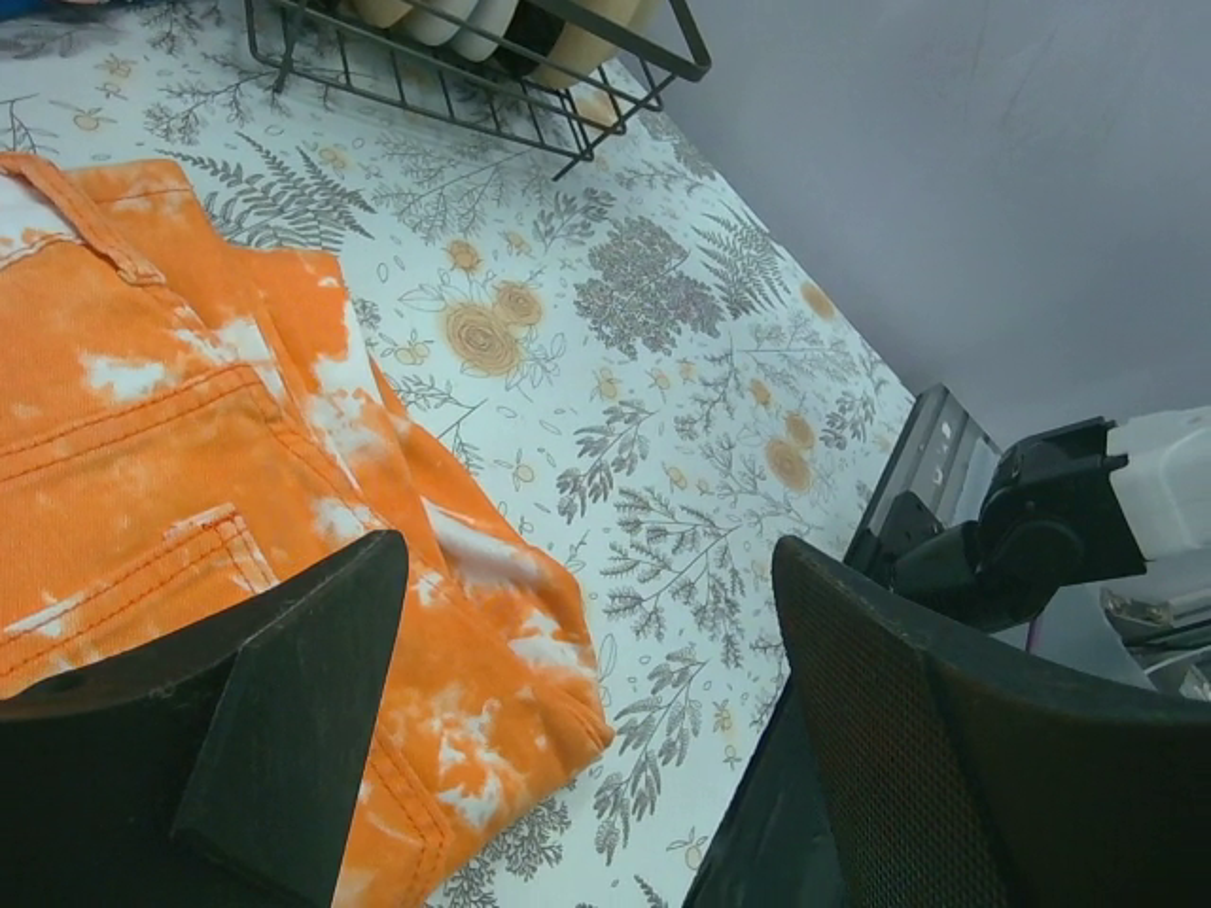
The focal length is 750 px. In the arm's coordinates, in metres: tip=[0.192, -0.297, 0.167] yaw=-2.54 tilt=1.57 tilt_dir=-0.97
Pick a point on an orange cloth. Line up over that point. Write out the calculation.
Orange cloth: pixel (203, 430)
Where the gripper would land: (336, 748)
Error right in the picture ≈ -0.074 m
Error up in the picture ≈ 0.073 m
Picture right, in the arm's axes = (cos(yaw), sin(yaw)) = (cos(-2.54), sin(-2.54)) = (-0.824, -0.566)
Picture up, in the arm's axes = (-sin(yaw), cos(yaw)) = (0.566, -0.824)
Move = error right × picture right + error up × picture up = -0.074 × (-0.824, -0.566) + 0.073 × (0.566, -0.824) = (0.102, -0.018) m
Target = tip + move = (0.192, -0.297) + (0.102, -0.018) = (0.294, -0.315) m
Distance to move = √(0.102² + (-0.018)²) = 0.104 m
Lined up before moving (within 0.02 m)? 0.104 ≥ 0.02, so no
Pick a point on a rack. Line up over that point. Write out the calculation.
Rack: pixel (313, 42)
Where the gripper would land: (336, 748)
Error right in the picture ≈ -0.107 m
Error up in the picture ≈ 0.362 m
Picture right, in the arm's axes = (cos(yaw), sin(yaw)) = (cos(-2.54), sin(-2.54)) = (-0.824, -0.566)
Picture up, in the arm's axes = (-sin(yaw), cos(yaw)) = (0.566, -0.824)
Move = error right × picture right + error up × picture up = -0.107 × (-0.824, -0.566) + 0.362 × (0.566, -0.824) = (0.293, -0.238) m
Target = tip + move = (0.192, -0.297) + (0.293, -0.238) = (0.485, -0.535) m
Distance to move = √(0.293² + (-0.238)²) = 0.377 m
Lined up before moving (within 0.02 m)? 0.377 ≥ 0.02, so no
